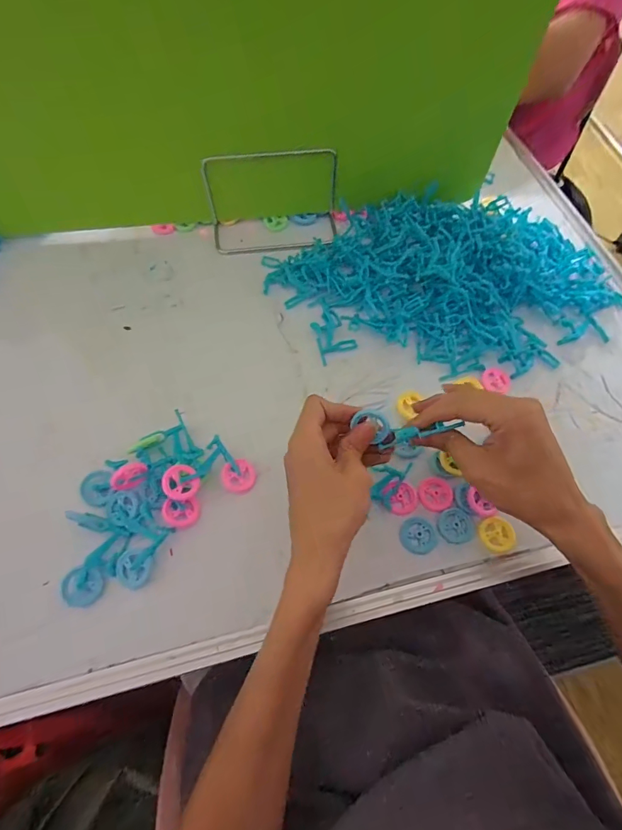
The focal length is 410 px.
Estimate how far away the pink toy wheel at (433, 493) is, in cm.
36.1
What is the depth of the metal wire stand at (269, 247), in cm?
46.7
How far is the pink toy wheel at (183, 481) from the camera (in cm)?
34.2
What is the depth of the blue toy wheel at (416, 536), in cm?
34.7
